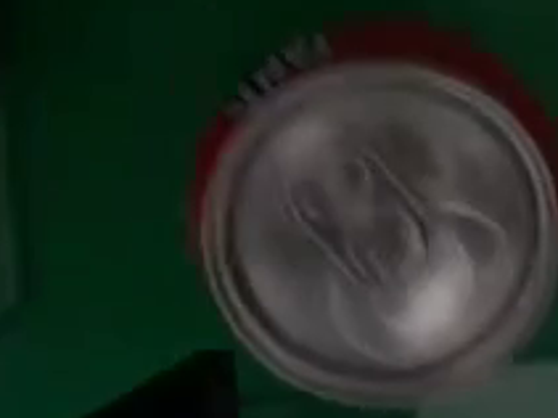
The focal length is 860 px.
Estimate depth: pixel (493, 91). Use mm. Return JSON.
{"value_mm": 125}
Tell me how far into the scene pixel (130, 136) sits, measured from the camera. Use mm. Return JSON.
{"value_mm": 258}
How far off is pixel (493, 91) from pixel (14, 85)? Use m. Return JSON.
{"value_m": 0.171}
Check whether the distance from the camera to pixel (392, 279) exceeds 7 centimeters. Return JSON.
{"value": true}
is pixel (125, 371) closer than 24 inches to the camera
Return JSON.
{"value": true}
